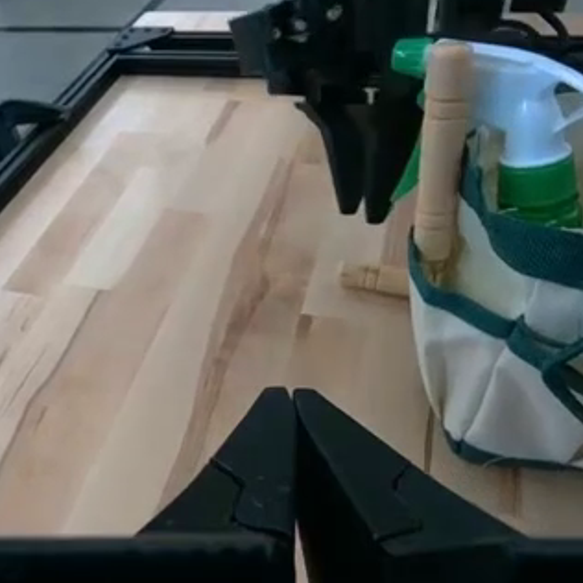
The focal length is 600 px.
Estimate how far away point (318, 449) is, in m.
0.082
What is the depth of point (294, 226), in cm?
45.7
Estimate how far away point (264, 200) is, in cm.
48.3
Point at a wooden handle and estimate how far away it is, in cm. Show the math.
Position in the image: (451, 58)
Edge pixels: (435, 261), (452, 42)
Span in the image = sqrt((452 - 435)^2 + (261 - 42)^2) = 220 px
Actual span ≈ 8.2 cm
Distance = focal length * actual span / span in the image = 600 * 8.2 / 220 = 22.4 cm
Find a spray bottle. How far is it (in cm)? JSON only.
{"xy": [517, 74], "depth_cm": 21.7}
